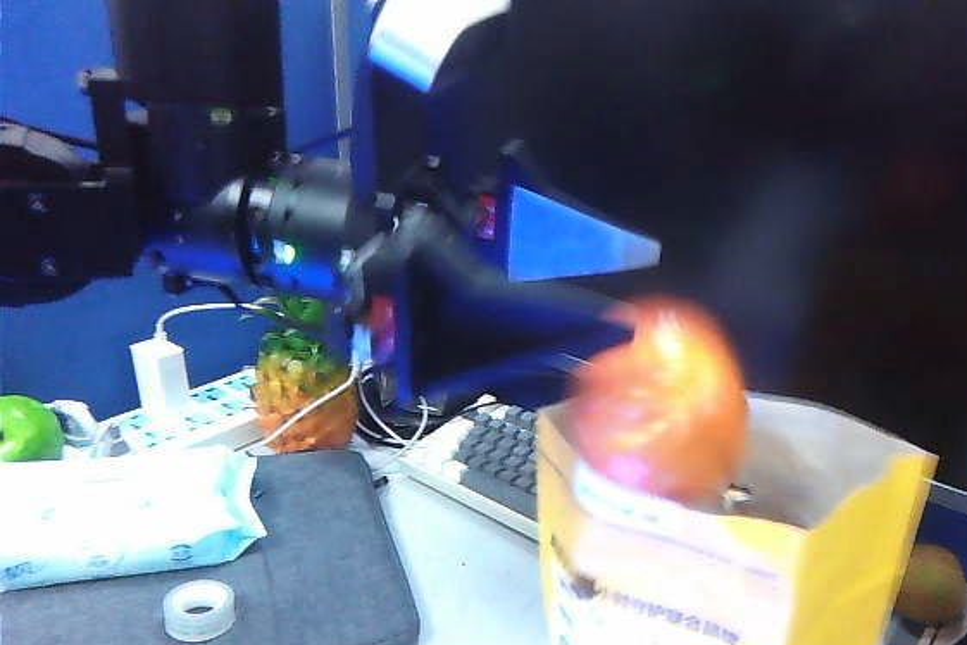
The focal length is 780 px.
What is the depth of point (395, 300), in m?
0.263
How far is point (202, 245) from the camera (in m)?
0.313
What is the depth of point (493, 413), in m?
0.837
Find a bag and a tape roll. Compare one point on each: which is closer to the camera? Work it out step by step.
Bag: at (698, 621), depth ≈ 35.0 cm
Tape roll: at (197, 607), depth ≈ 57.6 cm
Compare the depths: 35.0 < 57.6
Closer: bag
